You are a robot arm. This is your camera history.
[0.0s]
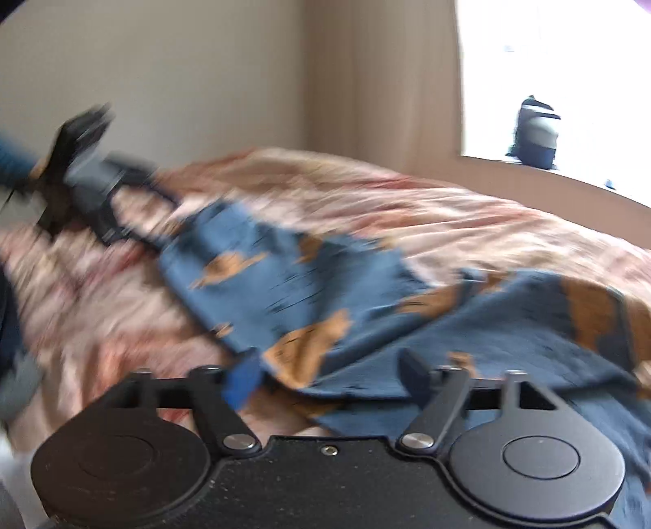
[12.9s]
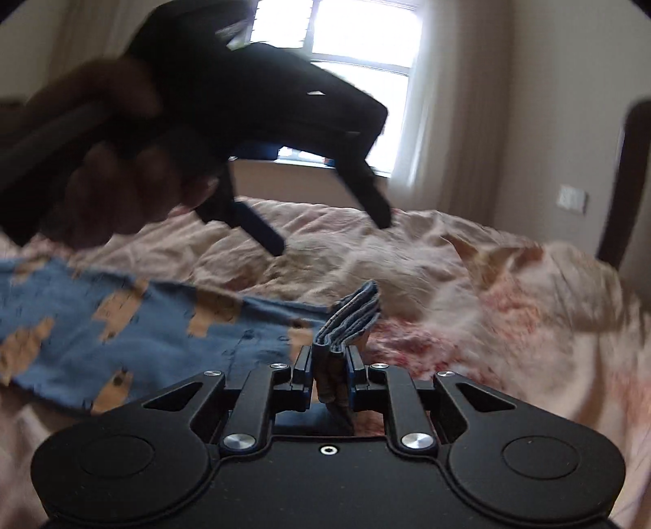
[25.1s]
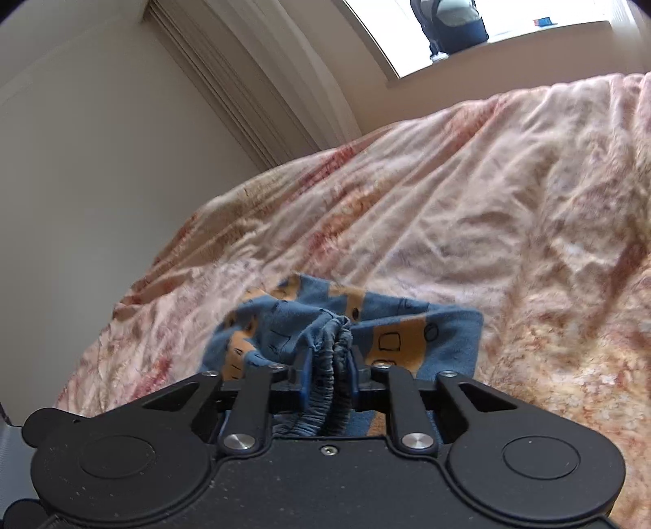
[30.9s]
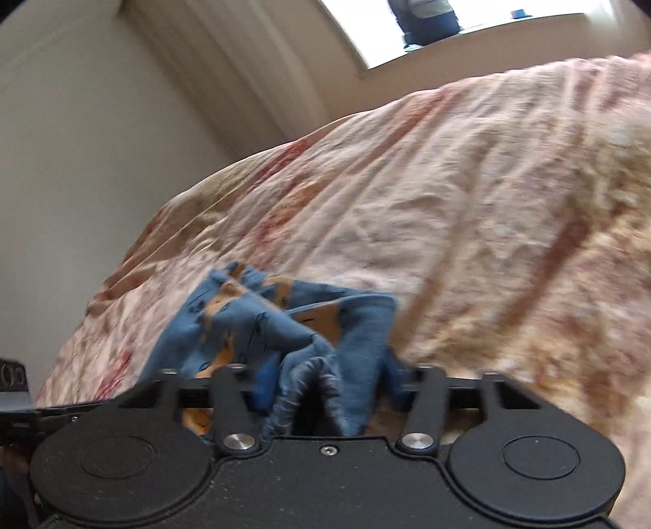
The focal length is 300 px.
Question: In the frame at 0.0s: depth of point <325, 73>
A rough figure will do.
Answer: 6 ft

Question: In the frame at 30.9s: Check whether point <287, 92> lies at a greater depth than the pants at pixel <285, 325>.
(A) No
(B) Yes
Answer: B

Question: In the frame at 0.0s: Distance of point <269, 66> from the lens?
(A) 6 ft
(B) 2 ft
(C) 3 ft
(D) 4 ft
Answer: A

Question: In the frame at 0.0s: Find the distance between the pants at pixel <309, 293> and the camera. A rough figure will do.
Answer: 1 ft

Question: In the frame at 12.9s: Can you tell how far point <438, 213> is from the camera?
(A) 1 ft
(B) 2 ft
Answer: B

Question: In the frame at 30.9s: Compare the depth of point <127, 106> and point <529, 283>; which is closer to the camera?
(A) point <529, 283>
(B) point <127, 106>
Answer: A

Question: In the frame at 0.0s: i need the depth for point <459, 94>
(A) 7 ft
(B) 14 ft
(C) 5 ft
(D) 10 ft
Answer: C

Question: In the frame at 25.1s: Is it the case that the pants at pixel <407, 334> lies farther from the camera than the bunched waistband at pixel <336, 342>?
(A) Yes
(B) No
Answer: A

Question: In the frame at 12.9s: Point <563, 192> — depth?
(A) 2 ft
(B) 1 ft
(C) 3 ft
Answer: C

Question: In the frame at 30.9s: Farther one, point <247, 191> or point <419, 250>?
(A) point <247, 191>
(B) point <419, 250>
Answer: A

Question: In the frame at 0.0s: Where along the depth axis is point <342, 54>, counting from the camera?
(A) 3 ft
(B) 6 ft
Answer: B

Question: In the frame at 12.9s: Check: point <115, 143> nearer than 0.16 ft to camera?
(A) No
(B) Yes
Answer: A

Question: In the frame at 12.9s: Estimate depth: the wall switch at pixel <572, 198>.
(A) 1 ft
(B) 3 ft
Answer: B

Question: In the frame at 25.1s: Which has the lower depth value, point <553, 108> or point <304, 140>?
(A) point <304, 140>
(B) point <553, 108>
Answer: B

